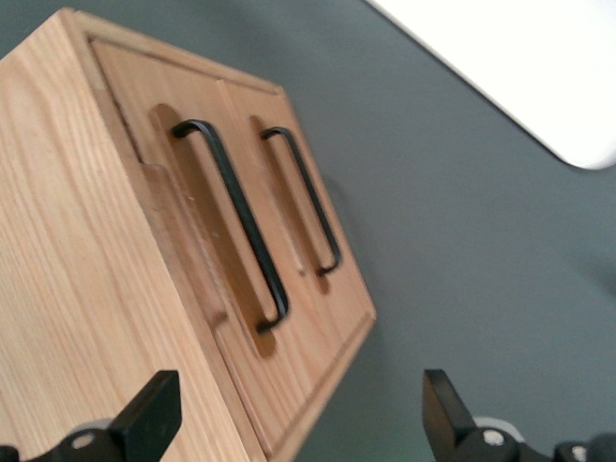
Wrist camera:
**Question:** If I drew a straight line from the identical handle @ (316, 199) to the cream tray @ (510, 54), how long would it be?
**Answer:** 10.8 inches

**Question:** Please determine whether point (451, 437) is closer to the camera than point (283, 207). Return a boolean.
**Answer:** true

**Question:** how far away is the cream tray @ (510, 54) from the camera in this shot
**Answer:** 17.9 inches

**Question:** Along the viewing direction, how far away is point (576, 274)?
**Answer:** 18.5 inches

